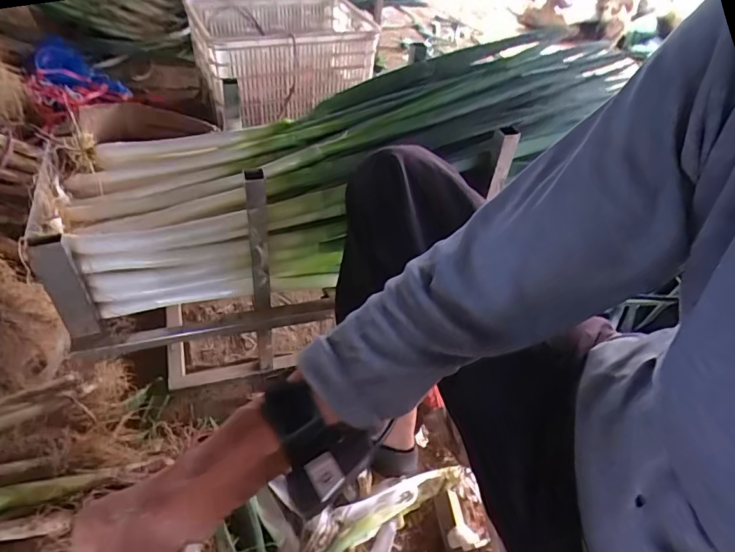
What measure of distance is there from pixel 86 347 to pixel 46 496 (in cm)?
19.7

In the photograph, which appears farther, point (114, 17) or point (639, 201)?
point (114, 17)

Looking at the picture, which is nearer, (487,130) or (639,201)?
(639,201)

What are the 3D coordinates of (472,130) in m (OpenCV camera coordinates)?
(0.158, -0.220, 0.702)

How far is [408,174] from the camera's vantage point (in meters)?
0.516

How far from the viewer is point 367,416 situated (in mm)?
363

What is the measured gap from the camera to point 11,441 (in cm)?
68.7

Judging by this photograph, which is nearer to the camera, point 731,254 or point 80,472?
point 731,254

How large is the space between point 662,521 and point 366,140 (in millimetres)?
580

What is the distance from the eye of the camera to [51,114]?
131.0 cm

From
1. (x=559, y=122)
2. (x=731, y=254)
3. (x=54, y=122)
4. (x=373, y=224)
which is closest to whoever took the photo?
(x=731, y=254)

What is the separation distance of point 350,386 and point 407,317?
6.8 cm

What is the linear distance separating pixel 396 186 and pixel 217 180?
0.971 ft

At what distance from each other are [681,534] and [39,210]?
807 millimetres

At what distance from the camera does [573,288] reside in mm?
301

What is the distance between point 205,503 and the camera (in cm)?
32.3

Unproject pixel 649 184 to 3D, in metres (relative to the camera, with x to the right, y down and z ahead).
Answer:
(0.153, -0.050, 0.252)

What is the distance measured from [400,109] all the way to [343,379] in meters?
0.525

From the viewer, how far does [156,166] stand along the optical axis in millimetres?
756

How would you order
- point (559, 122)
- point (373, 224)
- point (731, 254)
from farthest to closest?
1. point (559, 122)
2. point (373, 224)
3. point (731, 254)

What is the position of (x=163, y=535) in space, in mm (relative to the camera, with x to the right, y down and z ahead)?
(-138, 176, 315)

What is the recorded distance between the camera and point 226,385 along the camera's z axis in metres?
0.867

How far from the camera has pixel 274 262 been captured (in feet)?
2.372
